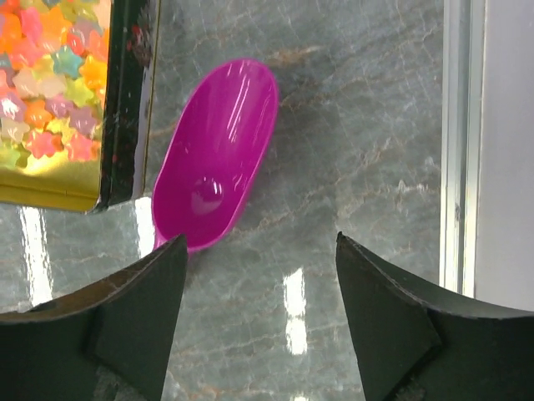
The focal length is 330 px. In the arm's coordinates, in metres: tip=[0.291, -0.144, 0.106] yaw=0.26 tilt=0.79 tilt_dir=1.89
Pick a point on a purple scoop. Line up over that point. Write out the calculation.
Purple scoop: at (225, 127)
Where the gripper would land: (270, 219)
Offset right in the picture ~ -0.027 m
Offset up in the picture ~ 0.063 m
Picture right, in the arm's axes = (cos(yaw), sin(yaw)) = (cos(0.26), sin(0.26)) = (0.966, 0.257)
Picture up, in the arm's axes = (-sin(yaw), cos(yaw)) = (-0.257, 0.966)
Move = offset right * picture right + offset up * picture up = -0.027 * (0.966, 0.257) + 0.063 * (-0.257, 0.966) = (-0.042, 0.054) m
Target = tip + move = (0.291, -0.144) + (-0.042, 0.054) = (0.249, -0.090) m
Length of the move = sqrt((-0.042)**2 + 0.054**2) = 0.068 m
Lined up to begin with (within 0.02 m)? 0.068 >= 0.02, so no
